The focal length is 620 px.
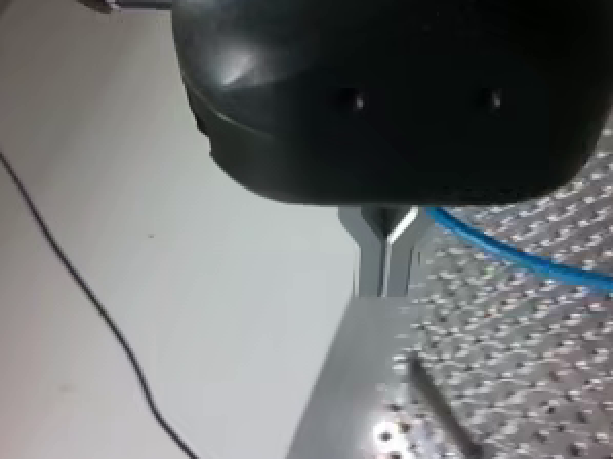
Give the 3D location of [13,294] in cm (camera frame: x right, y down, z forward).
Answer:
(-74.4, 16.5, 162.1)

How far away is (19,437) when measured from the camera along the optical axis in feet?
4.556

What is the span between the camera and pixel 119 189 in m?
1.656

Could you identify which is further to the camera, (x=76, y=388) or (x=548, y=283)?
(x=76, y=388)

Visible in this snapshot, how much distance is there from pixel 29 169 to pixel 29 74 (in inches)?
17.25

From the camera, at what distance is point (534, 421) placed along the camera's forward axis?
36.9 centimetres

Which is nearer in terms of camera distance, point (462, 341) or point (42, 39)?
point (462, 341)

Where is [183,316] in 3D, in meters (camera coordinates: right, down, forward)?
(-0.267, 0.190, 1.363)

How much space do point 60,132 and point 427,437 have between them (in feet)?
5.720

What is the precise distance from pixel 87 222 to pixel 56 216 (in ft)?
0.378

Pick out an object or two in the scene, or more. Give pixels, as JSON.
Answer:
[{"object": "forked clip", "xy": [388, 261]}]

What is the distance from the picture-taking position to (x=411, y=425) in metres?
0.395

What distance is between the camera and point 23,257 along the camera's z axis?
1.675m

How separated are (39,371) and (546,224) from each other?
1.323m

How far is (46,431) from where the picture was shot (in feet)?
4.473

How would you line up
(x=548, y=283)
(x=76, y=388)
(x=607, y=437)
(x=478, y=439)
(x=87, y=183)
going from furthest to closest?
(x=87, y=183), (x=76, y=388), (x=548, y=283), (x=478, y=439), (x=607, y=437)

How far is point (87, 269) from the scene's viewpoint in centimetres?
154.4

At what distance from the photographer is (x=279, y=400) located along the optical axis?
1.177 meters
